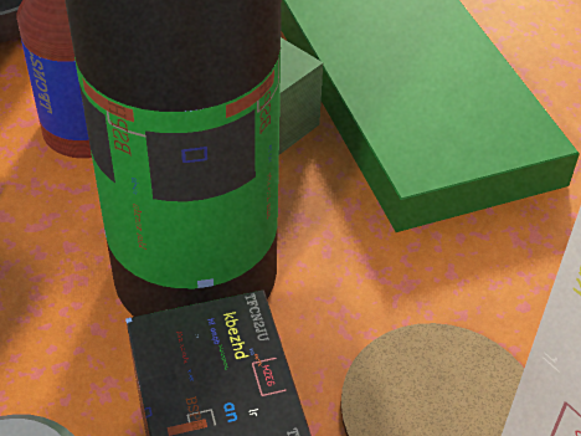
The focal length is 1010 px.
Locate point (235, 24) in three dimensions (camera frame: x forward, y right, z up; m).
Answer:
(0.378, -0.021, 0.073)

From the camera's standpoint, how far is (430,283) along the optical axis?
54.1 cm

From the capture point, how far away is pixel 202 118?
1.327 ft

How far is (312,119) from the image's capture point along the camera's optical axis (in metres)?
0.61

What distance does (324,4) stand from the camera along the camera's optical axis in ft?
2.15

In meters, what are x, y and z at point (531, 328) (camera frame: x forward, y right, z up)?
(0.524, 0.124, -0.057)

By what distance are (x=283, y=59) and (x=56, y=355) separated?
213 millimetres

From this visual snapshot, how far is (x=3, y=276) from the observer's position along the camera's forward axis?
0.54m

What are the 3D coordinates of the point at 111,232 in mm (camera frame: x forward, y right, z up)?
(483, -86, -7)

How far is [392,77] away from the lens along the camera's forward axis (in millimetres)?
609

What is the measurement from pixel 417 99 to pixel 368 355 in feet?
0.56

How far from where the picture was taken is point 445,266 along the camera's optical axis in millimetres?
550

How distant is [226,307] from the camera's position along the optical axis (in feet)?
1.42

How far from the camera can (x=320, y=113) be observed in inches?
24.73
